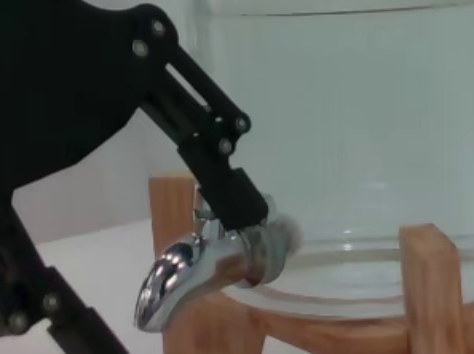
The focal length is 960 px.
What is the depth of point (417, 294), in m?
0.365
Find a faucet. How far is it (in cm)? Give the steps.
Pixel: (205, 265)
Opposite edges: (137, 295), (294, 224)
Span in the image = sqrt((294 - 137)**2 + (295 - 224)**2) = 172 px
Actual span ~ 6.7 cm
Depth = focal length * actual span / span in the image = 960 * 6.7 / 172 = 37.4 cm
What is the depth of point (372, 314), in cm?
39.4
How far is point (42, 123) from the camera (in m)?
0.268
